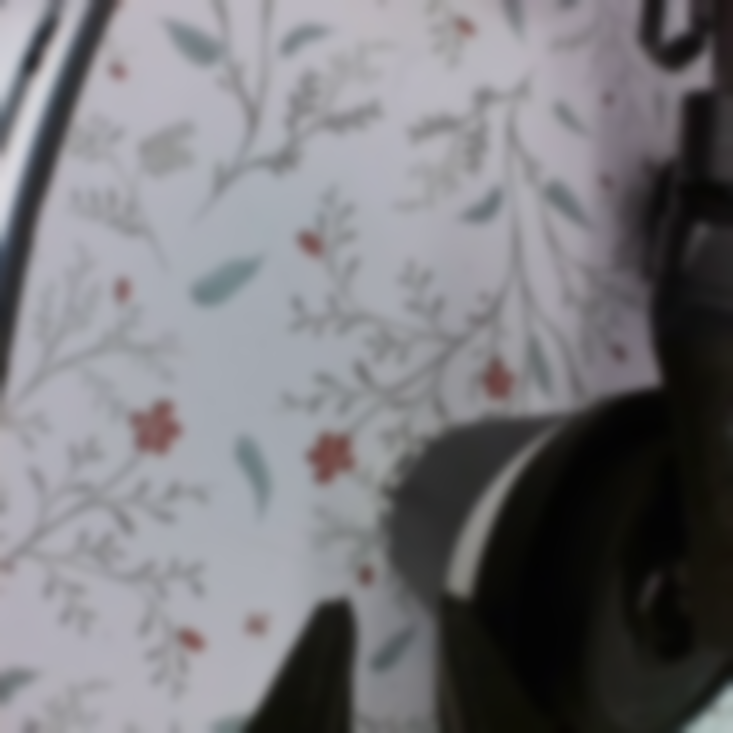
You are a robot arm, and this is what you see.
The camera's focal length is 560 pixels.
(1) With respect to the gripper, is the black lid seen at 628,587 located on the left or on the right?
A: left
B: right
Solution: B
